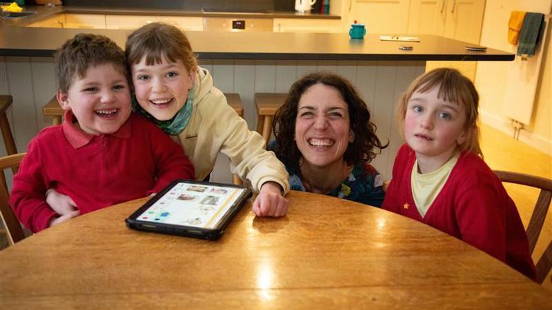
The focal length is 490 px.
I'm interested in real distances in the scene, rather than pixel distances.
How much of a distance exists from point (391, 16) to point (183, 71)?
402 cm

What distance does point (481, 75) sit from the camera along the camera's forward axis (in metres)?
5.14

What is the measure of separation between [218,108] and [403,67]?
5.62 ft

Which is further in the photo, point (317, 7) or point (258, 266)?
point (317, 7)

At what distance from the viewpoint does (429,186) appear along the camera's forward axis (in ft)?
4.42

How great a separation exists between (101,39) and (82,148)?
1.03 feet

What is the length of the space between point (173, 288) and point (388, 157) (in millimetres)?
2468

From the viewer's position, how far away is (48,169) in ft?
4.65

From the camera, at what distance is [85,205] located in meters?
1.44

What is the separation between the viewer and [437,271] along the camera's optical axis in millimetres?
920

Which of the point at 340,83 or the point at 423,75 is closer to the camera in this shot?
the point at 423,75

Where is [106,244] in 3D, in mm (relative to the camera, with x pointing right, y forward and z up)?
(-346, 999, -182)

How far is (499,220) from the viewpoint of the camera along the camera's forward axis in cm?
119

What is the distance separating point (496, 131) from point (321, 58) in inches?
119

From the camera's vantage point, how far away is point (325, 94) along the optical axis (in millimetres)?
1613

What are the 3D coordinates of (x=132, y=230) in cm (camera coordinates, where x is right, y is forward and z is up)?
(-31, 106, -16)

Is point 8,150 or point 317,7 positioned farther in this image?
point 317,7

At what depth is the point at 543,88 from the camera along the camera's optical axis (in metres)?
4.13

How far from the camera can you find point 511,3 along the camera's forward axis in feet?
15.2

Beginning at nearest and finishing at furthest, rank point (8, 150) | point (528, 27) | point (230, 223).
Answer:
1. point (230, 223)
2. point (8, 150)
3. point (528, 27)

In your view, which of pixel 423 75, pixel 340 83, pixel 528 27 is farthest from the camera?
pixel 528 27

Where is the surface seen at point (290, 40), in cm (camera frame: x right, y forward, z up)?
(9, 296, 69)

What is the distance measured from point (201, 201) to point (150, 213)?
12cm
